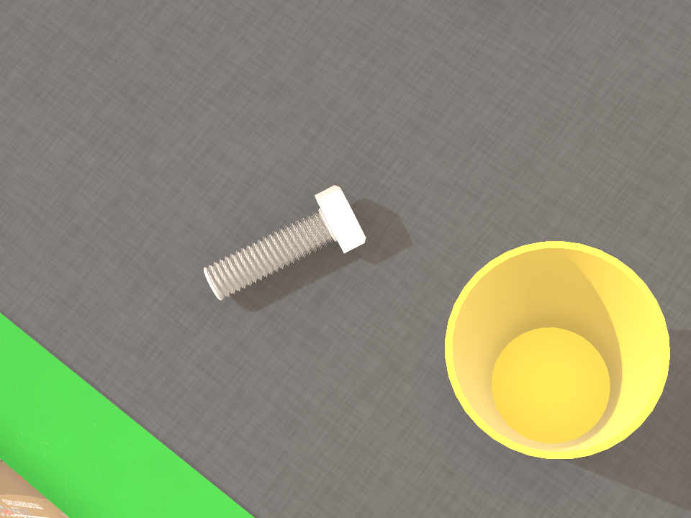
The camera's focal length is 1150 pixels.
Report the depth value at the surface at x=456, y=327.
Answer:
48.9 cm
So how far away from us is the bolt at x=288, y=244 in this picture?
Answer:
59.2 cm
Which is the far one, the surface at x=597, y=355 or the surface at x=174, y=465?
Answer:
The surface at x=174, y=465
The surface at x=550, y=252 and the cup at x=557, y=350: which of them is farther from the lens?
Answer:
The cup at x=557, y=350
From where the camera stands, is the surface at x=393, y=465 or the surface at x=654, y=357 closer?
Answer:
The surface at x=654, y=357
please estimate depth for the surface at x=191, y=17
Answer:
66.1 cm
